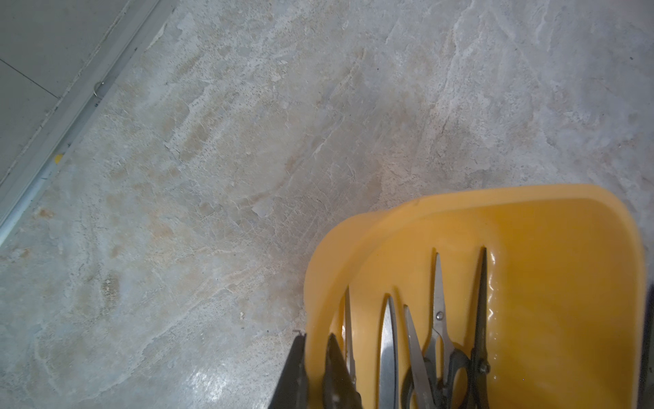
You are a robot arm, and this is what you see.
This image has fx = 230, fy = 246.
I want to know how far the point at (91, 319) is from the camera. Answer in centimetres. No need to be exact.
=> 16 cm
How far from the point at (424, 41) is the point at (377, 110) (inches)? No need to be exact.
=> 3 in
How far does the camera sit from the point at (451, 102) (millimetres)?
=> 215 mm
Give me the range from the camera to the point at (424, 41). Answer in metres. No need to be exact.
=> 0.22 m
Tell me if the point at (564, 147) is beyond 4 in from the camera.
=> Yes
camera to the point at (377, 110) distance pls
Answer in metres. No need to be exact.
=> 0.20 m
